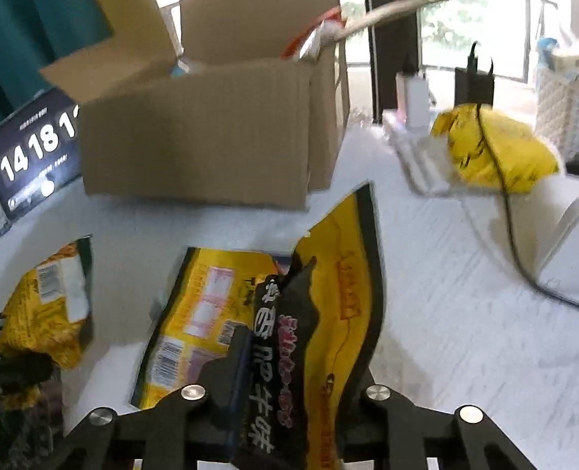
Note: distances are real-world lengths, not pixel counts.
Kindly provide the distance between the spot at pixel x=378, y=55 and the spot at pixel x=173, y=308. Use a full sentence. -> The spot at pixel x=173, y=308 lies at a distance from the spot at pixel x=378, y=55 of about 42.8 cm.
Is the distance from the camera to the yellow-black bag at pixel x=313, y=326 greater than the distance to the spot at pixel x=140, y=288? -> no
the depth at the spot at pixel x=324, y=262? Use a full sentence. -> The spot at pixel x=324, y=262 appears at a camera distance of 9.8 cm.
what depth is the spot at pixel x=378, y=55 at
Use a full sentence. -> Measured from the camera, the spot at pixel x=378, y=55 is 39.0 cm away.
